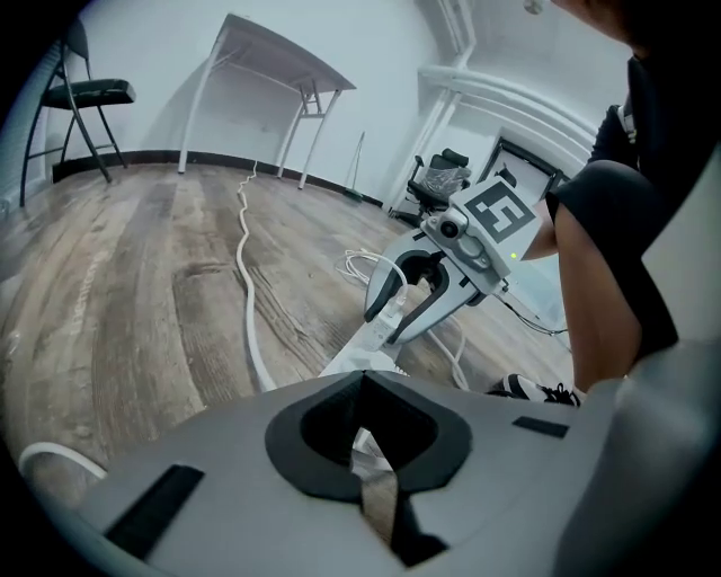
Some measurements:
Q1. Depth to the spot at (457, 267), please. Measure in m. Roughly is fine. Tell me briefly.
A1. Approximately 0.17m.

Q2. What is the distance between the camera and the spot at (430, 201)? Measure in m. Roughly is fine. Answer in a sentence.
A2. That's 1.59m.

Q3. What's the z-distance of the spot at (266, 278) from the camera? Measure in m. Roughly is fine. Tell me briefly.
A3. 0.24m.

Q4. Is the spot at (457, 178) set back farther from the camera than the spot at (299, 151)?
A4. Yes

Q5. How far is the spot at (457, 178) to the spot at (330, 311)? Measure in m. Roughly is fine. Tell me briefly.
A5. approx 2.36m

